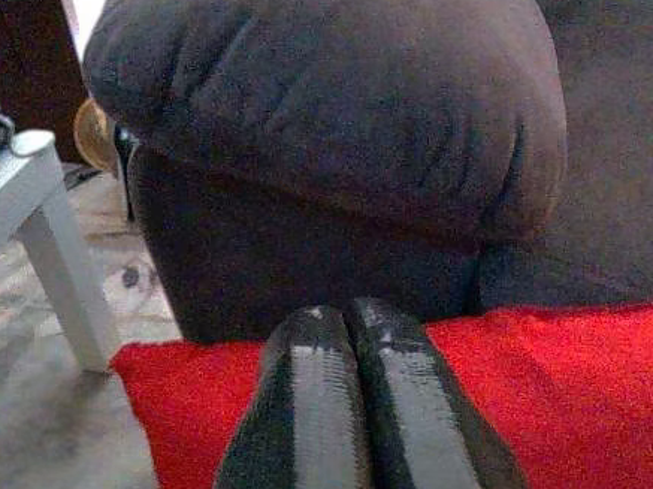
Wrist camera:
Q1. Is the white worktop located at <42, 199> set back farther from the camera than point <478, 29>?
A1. Yes.

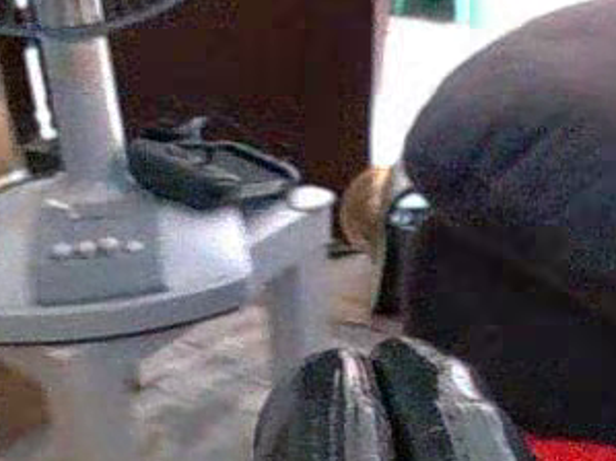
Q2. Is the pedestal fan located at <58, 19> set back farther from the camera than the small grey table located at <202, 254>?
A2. No.

